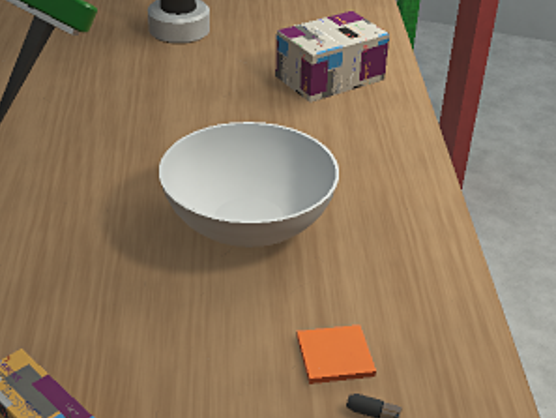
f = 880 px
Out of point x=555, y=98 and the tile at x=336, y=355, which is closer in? The tile at x=336, y=355.
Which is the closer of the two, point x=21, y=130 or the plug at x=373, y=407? The plug at x=373, y=407.
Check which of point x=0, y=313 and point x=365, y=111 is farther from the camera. Point x=365, y=111.
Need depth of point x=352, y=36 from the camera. About 109.1 cm.
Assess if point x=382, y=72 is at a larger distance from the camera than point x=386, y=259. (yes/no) Yes.
